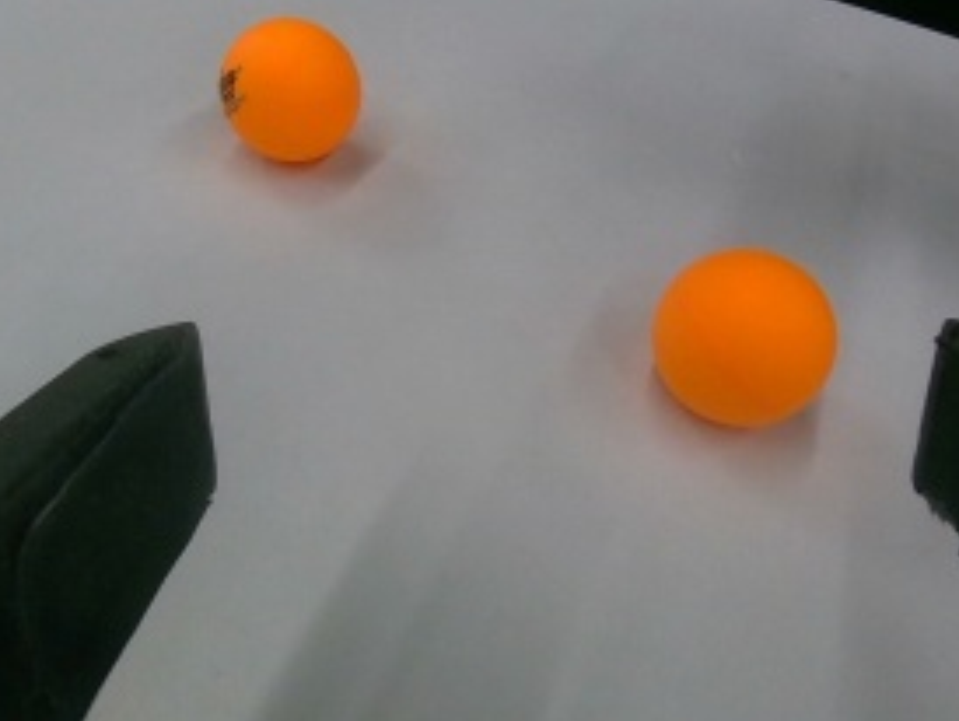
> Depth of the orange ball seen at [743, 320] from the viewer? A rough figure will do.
It's about 15 cm away.
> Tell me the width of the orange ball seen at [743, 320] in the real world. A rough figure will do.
About 4 cm, judging by the image.
